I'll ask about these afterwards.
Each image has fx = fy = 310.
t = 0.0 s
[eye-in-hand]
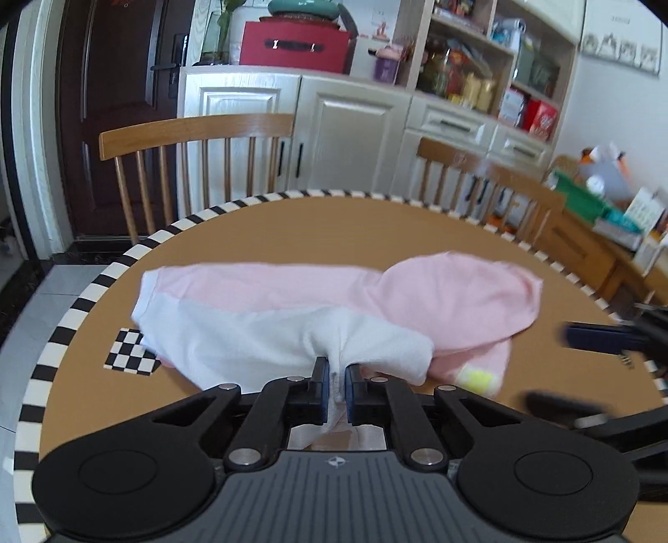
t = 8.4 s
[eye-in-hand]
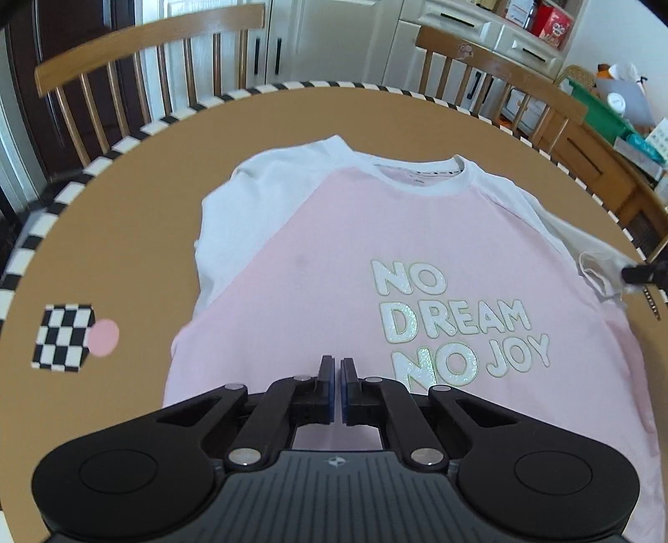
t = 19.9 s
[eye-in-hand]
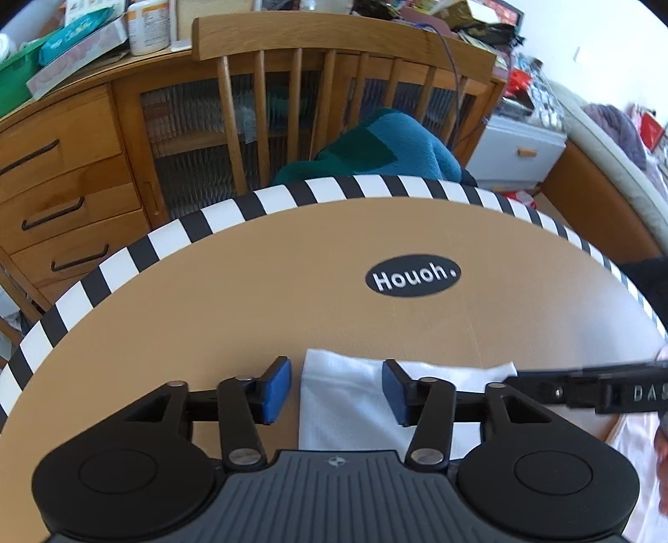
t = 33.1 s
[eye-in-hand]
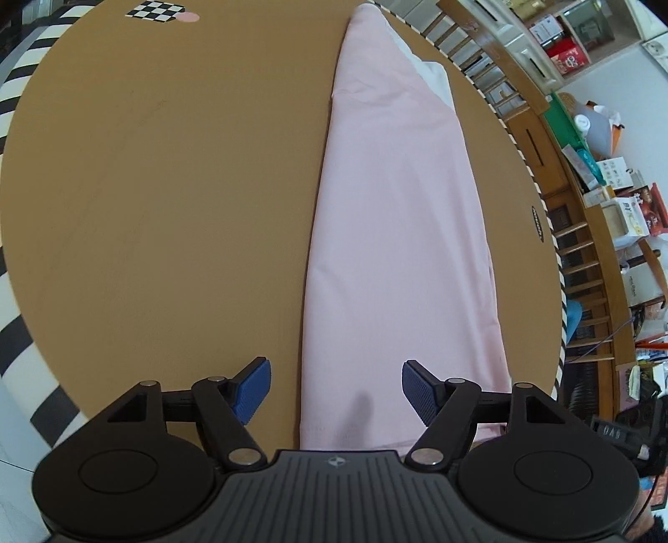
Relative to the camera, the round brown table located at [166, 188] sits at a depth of 16.1cm.
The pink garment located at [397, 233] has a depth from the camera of 25.8cm.
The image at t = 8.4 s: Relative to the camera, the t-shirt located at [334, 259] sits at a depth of 21.7cm.
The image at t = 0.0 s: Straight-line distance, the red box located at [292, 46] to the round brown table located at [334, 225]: 91.8cm.
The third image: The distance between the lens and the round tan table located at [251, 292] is 19.9cm.
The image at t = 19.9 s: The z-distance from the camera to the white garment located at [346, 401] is 15.9cm.
